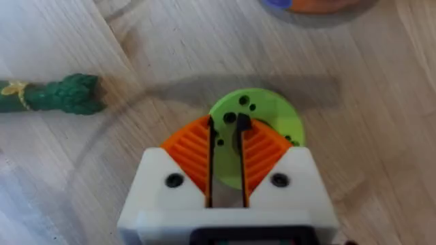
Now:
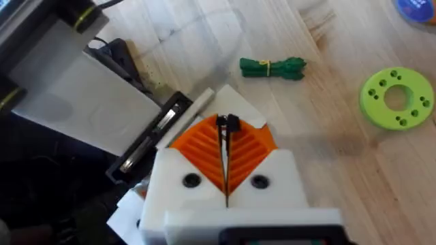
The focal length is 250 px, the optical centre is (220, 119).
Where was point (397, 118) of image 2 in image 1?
hidden
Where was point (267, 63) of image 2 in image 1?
[18, 92]
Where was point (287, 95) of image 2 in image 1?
[82, 141]
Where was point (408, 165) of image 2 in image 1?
hidden
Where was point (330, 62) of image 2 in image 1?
[149, 79]
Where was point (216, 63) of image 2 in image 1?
out of view
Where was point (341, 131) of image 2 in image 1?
hidden
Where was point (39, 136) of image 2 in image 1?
out of view
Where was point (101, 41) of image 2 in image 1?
out of view
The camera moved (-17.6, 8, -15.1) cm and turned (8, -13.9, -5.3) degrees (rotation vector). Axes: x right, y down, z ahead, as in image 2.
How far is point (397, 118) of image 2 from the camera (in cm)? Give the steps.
In image 1: hidden, so can't triangulate
Depth by eye ≈ 35.0 cm
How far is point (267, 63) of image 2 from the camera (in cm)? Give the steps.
In image 1: (18, 92)
Lens distortion: small
Corrected for the turn = (18, 92) rotated by (-8, 13.9, 5.3) degrees = (106, 115)
Disparity in x = 106 − 267 = -161 px
Pixels from centre = 106 − 220 = -114 px
Depth = (focal length × move right − pixels from centre × move ahead) / disparity = (250 × (-17.6) − (-114) × (-15.1)) / (-161) = (-4400 − 1721.4) / (-161) = -6121.4 / (-161) = 38.0 cm
